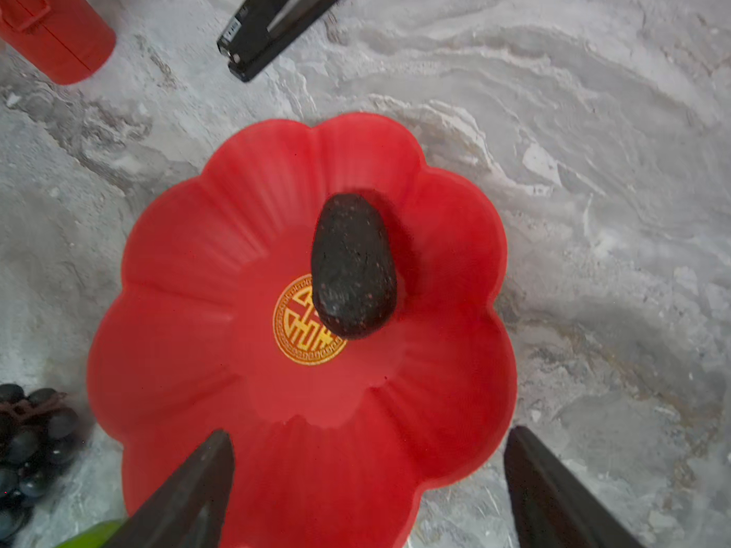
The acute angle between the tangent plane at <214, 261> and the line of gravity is 47°.
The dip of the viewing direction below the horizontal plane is 68°.
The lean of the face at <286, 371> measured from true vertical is 89°.
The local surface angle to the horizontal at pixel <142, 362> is 45°.
